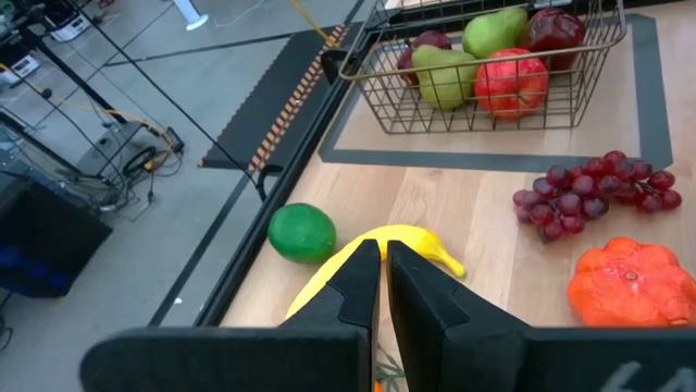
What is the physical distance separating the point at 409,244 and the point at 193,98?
3.016m

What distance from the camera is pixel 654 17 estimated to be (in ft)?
1.513

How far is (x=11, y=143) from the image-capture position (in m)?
2.260

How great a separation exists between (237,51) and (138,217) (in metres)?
1.799

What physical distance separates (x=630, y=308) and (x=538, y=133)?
24.0 centimetres

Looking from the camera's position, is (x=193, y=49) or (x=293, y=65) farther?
(x=193, y=49)

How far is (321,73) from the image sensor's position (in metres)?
2.361

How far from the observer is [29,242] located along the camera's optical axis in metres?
1.794

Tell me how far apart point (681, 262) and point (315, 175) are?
40.1 cm

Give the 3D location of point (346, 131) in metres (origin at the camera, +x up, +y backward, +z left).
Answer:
(0.105, -0.546, 0.007)

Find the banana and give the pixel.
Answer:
(419, 245)

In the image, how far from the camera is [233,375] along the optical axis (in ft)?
0.121

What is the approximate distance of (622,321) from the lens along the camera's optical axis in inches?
9.23

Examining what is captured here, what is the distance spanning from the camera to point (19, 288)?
70.18 inches

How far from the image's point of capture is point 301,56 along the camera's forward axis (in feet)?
8.713

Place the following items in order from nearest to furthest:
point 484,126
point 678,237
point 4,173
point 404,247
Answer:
1. point 404,247
2. point 678,237
3. point 484,126
4. point 4,173

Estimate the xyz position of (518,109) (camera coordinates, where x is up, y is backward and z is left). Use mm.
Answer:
(104, -404, -193)

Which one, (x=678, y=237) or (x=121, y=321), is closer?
(x=678, y=237)
